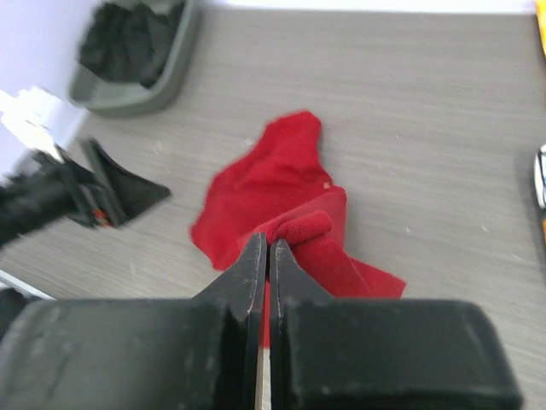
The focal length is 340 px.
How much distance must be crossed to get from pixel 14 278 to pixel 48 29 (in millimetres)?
523

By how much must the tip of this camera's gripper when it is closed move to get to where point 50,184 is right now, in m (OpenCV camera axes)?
(-0.222, -0.038, 0.183)

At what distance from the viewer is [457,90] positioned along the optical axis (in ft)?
1.717

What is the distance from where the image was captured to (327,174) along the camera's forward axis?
51.3 centimetres

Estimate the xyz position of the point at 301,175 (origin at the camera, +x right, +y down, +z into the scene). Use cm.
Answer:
(4.2, -4.4, 51.2)

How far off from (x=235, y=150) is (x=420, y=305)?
58.1 cm

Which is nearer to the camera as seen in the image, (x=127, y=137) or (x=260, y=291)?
(x=260, y=291)

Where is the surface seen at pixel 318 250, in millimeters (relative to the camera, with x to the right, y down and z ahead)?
(20, 21, 154)

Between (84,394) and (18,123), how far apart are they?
1.272 feet

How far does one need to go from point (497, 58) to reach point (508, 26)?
0.218 ft

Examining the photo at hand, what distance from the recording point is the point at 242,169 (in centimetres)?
56.0

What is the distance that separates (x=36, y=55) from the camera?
703mm

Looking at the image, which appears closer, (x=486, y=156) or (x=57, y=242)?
(x=486, y=156)

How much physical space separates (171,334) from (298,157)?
19.37 inches

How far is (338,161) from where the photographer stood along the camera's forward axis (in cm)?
53.6

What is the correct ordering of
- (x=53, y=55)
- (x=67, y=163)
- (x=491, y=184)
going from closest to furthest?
(x=67, y=163) → (x=491, y=184) → (x=53, y=55)

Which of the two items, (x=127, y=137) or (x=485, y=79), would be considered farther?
(x=127, y=137)

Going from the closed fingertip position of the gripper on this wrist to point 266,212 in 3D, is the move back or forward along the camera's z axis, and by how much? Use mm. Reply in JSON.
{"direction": "forward", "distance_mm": 354}

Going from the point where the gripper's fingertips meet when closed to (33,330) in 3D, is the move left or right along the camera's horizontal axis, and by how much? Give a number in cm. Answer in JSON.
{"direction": "left", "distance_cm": 2.1}

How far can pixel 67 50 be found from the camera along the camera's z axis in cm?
75.8

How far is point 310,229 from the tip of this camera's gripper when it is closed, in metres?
0.022

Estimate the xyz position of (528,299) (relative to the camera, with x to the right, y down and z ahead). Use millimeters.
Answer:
(307, 114, 399)

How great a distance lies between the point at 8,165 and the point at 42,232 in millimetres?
178

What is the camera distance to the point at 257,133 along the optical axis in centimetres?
59.9

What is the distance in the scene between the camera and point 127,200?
373 mm

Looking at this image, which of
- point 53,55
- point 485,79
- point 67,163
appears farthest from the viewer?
point 53,55

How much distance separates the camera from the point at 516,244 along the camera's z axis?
1.389 feet
